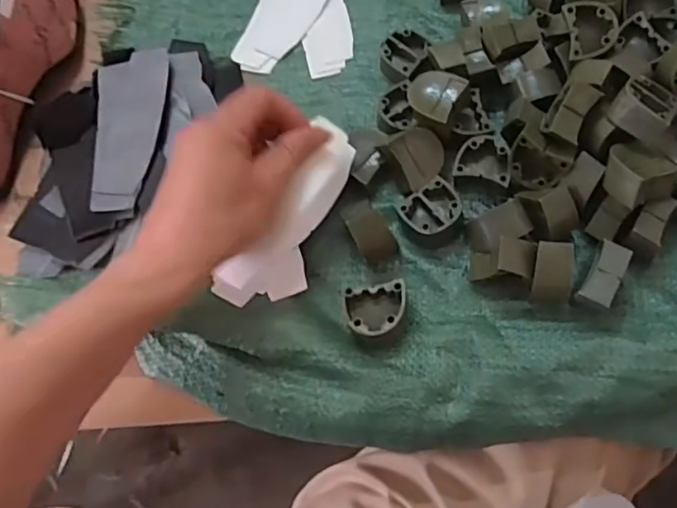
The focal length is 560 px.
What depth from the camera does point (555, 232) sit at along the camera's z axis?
37.7 centimetres

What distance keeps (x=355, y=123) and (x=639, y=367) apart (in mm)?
287

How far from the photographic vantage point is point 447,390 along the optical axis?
38.6cm

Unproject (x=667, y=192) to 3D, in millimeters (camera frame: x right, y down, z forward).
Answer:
(232, -42, 358)

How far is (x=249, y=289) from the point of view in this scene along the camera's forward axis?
0.415 m

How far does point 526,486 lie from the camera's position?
1.323 feet

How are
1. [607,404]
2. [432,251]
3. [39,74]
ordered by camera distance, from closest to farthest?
[607,404] < [432,251] < [39,74]

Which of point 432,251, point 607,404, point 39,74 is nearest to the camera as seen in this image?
point 607,404

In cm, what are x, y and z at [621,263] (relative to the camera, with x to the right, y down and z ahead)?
(19.0, 0.7, 35.3)

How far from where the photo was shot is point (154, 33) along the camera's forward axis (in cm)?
53.0

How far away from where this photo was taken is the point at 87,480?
1178 mm

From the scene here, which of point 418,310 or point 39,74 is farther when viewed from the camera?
point 39,74

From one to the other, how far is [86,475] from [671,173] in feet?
3.763

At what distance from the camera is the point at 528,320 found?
15.31 inches

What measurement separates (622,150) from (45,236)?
16.68 inches

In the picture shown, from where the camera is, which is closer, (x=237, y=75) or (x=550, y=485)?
(x=550, y=485)

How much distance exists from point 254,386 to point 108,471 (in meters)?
0.910

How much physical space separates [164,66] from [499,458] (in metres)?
0.408

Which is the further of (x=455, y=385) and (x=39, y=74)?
(x=39, y=74)

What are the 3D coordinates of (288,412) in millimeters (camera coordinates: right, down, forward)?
(-28, 99, 395)

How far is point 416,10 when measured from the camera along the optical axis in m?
0.498

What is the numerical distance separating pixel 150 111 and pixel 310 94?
12.6 centimetres

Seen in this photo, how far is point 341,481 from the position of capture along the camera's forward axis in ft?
1.576
